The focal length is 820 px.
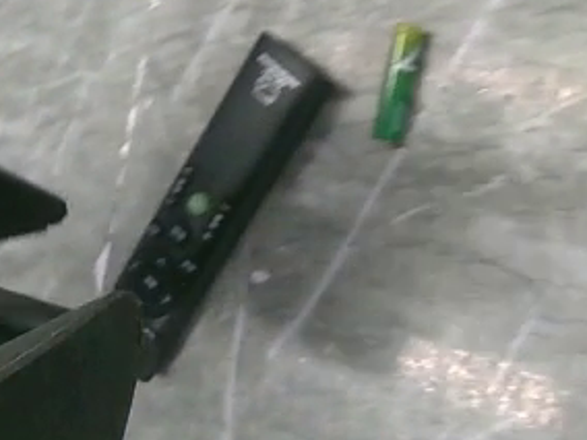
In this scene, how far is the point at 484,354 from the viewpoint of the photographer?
0.918 ft

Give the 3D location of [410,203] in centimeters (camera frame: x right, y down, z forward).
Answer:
(4.3, -0.6, 29.7)

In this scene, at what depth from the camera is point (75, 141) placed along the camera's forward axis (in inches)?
15.50

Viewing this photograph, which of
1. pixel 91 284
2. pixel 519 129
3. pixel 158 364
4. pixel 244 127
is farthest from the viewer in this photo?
pixel 91 284

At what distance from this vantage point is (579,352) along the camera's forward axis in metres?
0.261

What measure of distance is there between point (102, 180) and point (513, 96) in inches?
7.73

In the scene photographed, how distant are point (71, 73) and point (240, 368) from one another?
165 millimetres

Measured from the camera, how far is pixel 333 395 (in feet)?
1.027

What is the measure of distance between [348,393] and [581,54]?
151mm

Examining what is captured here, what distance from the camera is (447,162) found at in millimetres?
290

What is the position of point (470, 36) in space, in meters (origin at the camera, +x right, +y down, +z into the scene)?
(0.063, -0.066, 0.286)

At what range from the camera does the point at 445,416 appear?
0.942 feet

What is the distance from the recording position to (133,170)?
374 millimetres

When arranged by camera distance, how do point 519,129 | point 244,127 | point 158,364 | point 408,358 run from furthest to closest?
point 158,364
point 244,127
point 408,358
point 519,129

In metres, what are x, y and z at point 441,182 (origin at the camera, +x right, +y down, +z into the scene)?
(0.054, -0.013, 0.291)

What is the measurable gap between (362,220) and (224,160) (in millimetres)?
61

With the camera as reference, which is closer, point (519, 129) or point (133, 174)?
point (519, 129)

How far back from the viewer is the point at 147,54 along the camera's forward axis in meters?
0.371

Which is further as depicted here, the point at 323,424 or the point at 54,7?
the point at 54,7

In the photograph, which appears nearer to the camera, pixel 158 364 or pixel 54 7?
pixel 158 364

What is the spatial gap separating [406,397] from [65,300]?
0.179 meters

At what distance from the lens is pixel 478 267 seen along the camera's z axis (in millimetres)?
282

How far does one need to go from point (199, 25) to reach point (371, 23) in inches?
3.31
